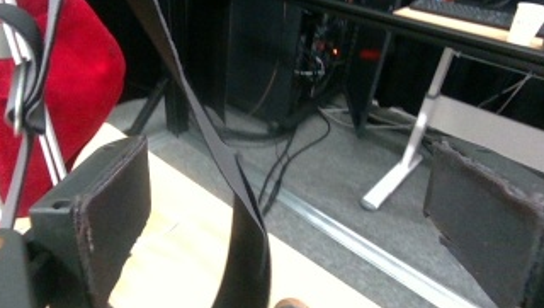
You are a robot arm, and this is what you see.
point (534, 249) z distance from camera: 0.07 meters
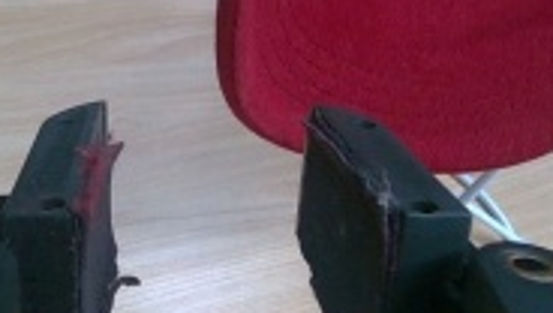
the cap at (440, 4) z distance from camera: 0.20 meters
